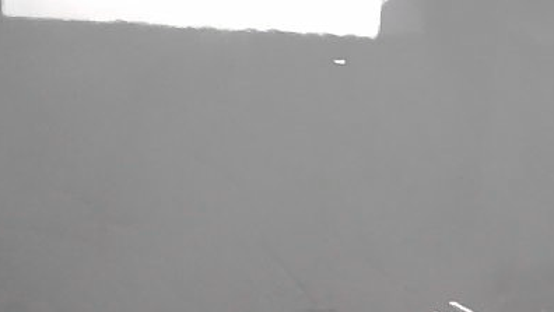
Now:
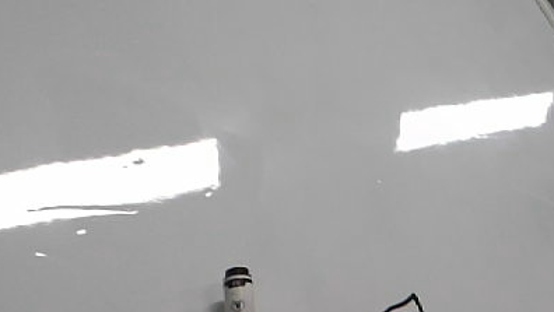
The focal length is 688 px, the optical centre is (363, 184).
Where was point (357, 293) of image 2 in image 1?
out of view
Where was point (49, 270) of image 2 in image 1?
[201, 186]
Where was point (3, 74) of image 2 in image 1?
out of view
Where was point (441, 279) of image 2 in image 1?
out of view
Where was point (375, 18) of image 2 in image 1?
out of view
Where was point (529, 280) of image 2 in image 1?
out of view
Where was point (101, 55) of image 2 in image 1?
out of view
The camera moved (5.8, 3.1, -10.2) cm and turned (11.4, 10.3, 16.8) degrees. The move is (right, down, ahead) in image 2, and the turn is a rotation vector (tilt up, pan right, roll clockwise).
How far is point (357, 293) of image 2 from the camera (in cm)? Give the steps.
Match in image 1: out of view, so can't triangulate
Depth by eye ≈ 42.4 cm
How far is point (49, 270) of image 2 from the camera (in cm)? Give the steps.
Match in image 1: (201, 186)
Lens distortion: small
Corrected for the turn = (201, 186) rotated by (-11.4, -10.3, -16.8) degrees = (87, 399)
Parallax in y = 399 − 270 = 129 px
Pixels from centre = 399 − 184 = 215 px
Depth = (focal length × move down − pixels from centre × move ahead) / parallax = (688 × 3.1 − 215 × (-10.2)) / 129 = (2132.8 − (-2193)) / 129 = 4325.8 / 129 = 33.5 cm
